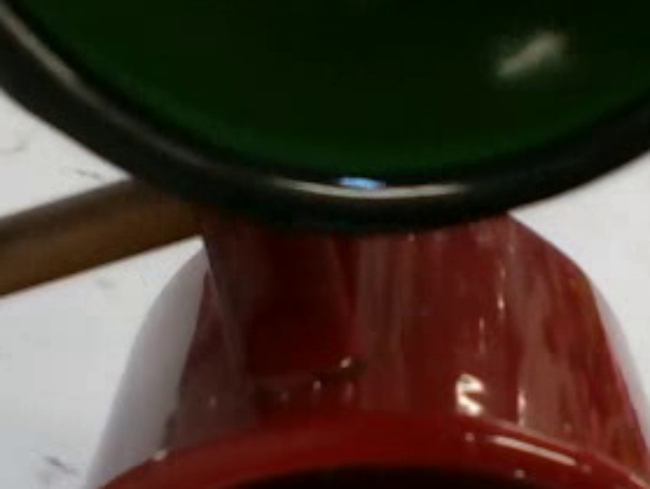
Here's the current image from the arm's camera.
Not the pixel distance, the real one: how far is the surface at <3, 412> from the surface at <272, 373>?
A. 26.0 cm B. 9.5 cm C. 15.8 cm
A. 26.0 cm
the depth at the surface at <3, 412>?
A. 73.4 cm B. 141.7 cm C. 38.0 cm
C. 38.0 cm
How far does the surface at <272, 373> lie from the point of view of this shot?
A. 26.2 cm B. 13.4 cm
B. 13.4 cm
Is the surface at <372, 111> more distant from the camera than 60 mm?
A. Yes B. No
A. Yes
